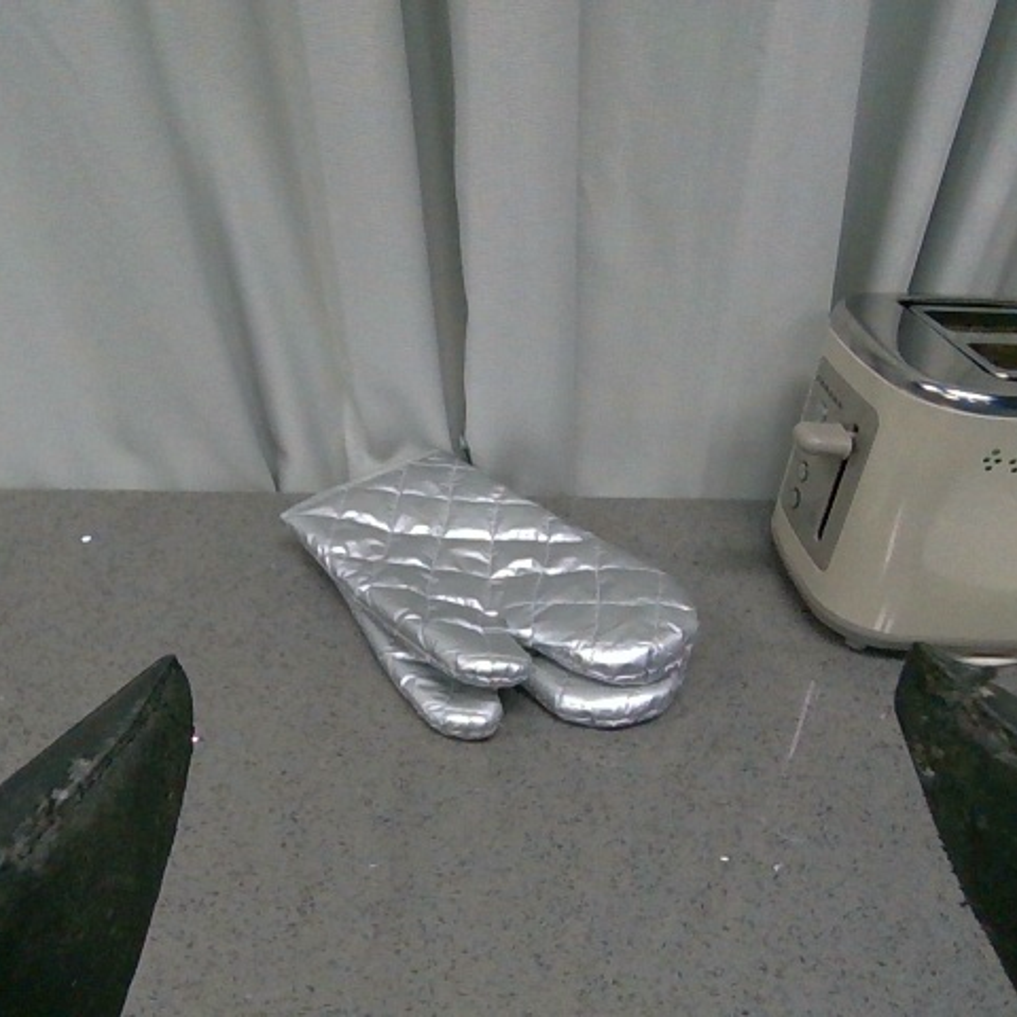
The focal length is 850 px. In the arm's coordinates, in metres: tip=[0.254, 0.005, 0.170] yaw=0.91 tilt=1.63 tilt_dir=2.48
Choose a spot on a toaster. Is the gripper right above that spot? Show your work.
Toaster: at (952, 513)
Going straight down, the gripper lands: below the picture
Error right in the picture ≈ 0.267 m
Error up in the picture ≈ 0.330 m
Picture right, in the arm's axes = (cos(yaw), sin(yaw)) = (cos(0.91), sin(0.91)) = (0.614, 0.790)
Picture up, in the arm's axes = (-sin(yaw), cos(yaw)) = (-0.790, 0.614)
Move = error right · picture right + error up · picture up = 0.267 · (0.614, 0.790) + 0.330 · (-0.790, 0.614) = (-0.097, 0.414) m
New position = tip + move = (0.254, 0.005) + (-0.097, 0.414) = (0.157, 0.419) m
Distance to move = √((-0.097)² + 0.414²) = 0.425 m
Lined up (within 0.02 m)? 0.425 ≥ 0.02, so no
